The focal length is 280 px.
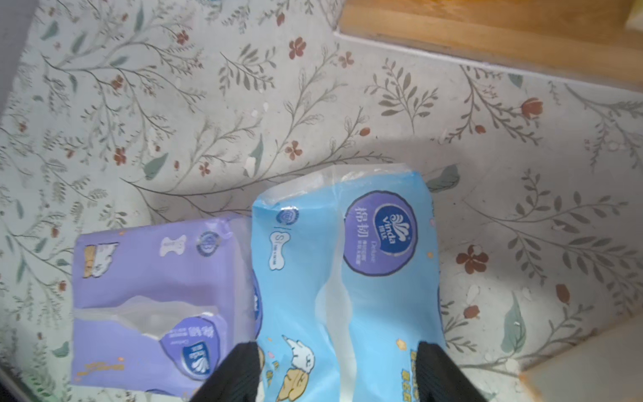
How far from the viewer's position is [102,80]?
32.2cm

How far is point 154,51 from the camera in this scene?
0.297m

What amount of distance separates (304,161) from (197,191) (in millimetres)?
105

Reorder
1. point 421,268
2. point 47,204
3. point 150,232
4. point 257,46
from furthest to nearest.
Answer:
1. point 47,204
2. point 257,46
3. point 150,232
4. point 421,268

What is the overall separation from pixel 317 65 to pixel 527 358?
0.766 feet

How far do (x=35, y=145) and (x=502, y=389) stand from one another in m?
0.517

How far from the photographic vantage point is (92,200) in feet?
1.012

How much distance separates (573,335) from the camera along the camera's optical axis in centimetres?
15.0

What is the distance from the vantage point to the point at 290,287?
0.161 m

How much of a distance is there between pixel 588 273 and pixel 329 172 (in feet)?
0.516

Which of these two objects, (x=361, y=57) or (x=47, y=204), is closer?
(x=361, y=57)

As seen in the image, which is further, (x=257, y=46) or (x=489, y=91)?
(x=257, y=46)

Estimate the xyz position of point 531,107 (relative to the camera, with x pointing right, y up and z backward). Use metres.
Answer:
(0.131, 0.054, -0.168)

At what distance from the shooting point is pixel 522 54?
164 millimetres

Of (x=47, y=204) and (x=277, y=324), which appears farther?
(x=47, y=204)

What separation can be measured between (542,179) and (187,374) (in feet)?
0.798

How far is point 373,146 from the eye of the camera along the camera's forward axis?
0.667 feet

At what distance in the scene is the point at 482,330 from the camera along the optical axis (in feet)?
0.546

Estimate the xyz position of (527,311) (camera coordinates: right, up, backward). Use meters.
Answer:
(0.121, -0.060, -0.159)

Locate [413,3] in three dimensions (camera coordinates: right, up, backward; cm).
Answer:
(6.3, 12.6, -18.9)

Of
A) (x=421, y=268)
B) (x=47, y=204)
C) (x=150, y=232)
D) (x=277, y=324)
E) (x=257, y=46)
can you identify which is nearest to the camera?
(x=421, y=268)

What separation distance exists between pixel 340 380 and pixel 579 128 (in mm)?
191

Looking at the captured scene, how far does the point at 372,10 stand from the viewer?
0.657ft
